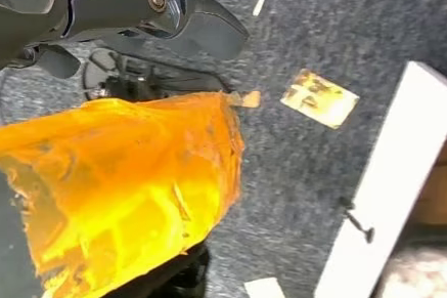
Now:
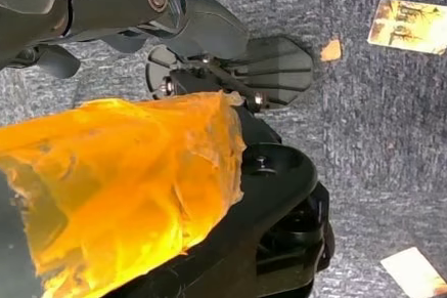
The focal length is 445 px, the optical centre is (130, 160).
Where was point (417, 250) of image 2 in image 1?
[276, 280]
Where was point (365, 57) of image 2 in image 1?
[277, 113]
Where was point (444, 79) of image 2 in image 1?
[331, 149]
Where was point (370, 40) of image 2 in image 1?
[284, 100]
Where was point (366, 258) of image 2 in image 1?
[235, 278]
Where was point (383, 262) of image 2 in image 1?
[246, 284]
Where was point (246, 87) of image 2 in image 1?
hidden
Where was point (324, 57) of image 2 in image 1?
[244, 103]
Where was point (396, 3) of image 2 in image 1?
[312, 76]
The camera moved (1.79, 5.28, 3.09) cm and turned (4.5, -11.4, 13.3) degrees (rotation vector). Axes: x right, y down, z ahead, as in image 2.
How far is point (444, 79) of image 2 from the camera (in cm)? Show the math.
In image 1: (331, 149)
Lens distortion: too large to triangulate
Depth by eye ~ 55.8 cm
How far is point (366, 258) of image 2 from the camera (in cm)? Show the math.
In image 1: (235, 278)
Lens distortion: small
With the camera's turn undone = (235, 278) rotated by (-4.5, 11.4, -13.3) degrees = (370, 286)
Shift in y = 286 - 258 = 28 px
Pixels from centre = 286 - 160 = 126 px
Depth = (focal length * move down - pixels from centre * move ahead) / shift = (445 * 5.28 - 126 * 3.09) / 28 = (2349.6 - 389.34) / 28 = 1960.26 / 28 = 70.0 cm
